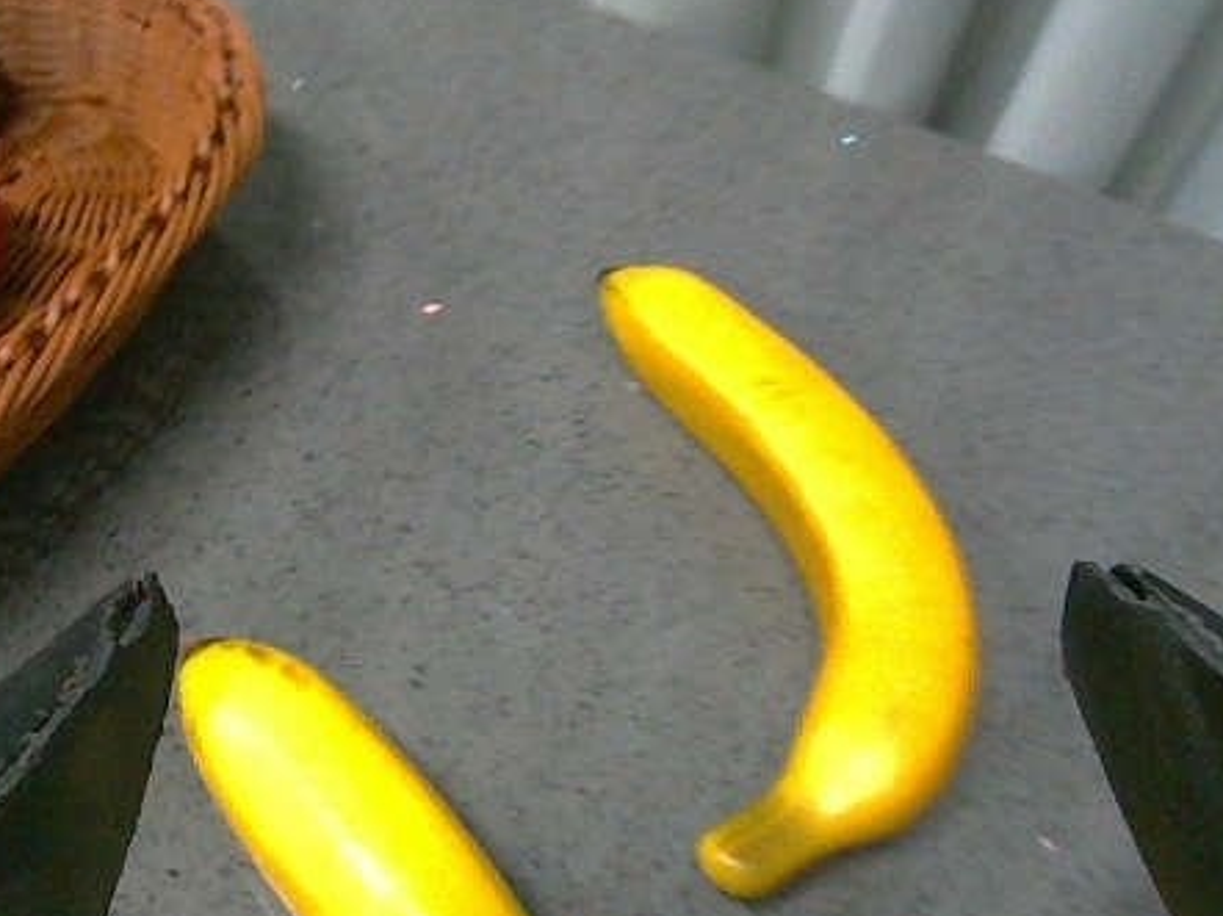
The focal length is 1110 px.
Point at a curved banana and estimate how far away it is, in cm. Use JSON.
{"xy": [374, 864], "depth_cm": 21.3}
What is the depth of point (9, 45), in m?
0.412
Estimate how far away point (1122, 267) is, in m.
0.415
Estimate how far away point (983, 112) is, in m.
0.484
